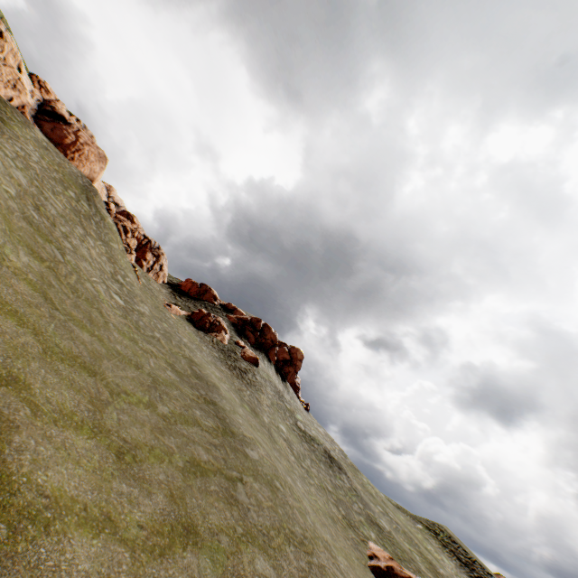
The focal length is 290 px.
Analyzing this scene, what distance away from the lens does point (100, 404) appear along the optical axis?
10.7 meters

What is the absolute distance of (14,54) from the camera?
3572 centimetres

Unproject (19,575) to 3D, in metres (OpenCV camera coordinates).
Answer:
(-4.53, 4.82, 4.86)

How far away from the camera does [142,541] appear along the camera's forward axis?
757 centimetres

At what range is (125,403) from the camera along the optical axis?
1219 cm

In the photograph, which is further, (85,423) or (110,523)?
(85,423)

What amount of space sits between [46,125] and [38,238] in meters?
32.7

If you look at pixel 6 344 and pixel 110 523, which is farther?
pixel 6 344

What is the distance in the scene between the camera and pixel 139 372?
51.4 feet

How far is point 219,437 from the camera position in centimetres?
1614

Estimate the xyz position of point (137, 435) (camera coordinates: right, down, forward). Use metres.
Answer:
(-5.79, 5.62, 11.06)

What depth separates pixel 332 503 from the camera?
82.7 ft

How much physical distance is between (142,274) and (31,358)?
1327 inches

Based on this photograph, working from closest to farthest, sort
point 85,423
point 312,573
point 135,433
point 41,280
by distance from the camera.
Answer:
point 85,423
point 135,433
point 312,573
point 41,280

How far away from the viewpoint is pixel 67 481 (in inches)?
275

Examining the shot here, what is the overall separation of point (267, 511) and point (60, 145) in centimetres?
4634

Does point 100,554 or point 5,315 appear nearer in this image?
point 100,554

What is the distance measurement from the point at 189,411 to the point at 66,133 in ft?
141

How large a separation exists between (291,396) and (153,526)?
45445 mm

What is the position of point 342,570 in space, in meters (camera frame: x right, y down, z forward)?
(2.69, 14.08, 14.46)

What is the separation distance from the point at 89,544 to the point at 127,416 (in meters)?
5.60

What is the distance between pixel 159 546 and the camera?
7879 millimetres

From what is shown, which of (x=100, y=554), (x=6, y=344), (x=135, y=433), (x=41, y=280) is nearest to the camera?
(x=100, y=554)
